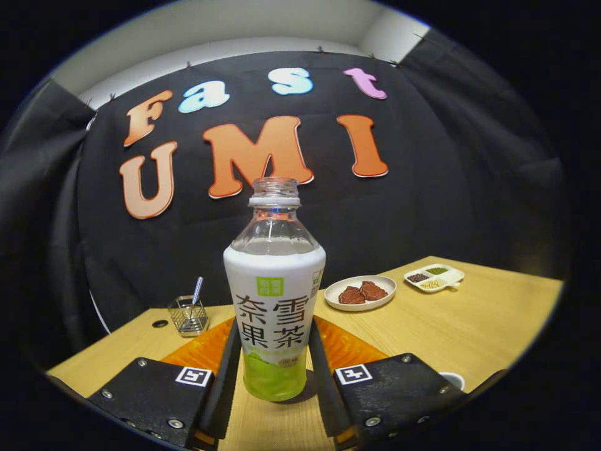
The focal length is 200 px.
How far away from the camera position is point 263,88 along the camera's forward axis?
675mm

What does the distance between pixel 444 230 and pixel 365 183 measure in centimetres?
45.3

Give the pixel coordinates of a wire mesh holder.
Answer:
(188,315)

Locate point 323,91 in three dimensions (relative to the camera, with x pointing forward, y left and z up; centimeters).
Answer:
(70.9, -12.5, 66.6)

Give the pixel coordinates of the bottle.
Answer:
(274, 294)

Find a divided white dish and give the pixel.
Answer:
(435,277)

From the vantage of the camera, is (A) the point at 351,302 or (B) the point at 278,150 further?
(B) the point at 278,150

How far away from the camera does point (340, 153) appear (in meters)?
0.686

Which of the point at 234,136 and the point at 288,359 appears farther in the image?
the point at 234,136

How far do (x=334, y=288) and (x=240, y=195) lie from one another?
1.418 ft

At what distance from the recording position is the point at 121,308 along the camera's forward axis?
552 millimetres

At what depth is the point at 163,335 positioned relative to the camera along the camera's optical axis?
334 millimetres

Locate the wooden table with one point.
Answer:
(469, 332)

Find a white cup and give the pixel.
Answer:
(454,379)

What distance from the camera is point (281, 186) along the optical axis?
101 millimetres

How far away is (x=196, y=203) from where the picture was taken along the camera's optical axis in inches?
24.16

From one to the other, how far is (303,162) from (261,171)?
14.7cm

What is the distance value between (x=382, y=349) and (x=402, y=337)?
0.149 ft

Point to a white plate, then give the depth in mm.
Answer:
[360,293], 470 mm

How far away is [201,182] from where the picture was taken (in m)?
0.618

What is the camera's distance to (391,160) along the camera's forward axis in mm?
720

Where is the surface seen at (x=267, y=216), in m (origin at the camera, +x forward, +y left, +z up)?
(0.101, 0.017, 0.005)

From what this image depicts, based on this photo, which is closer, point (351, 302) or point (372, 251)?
point (351, 302)
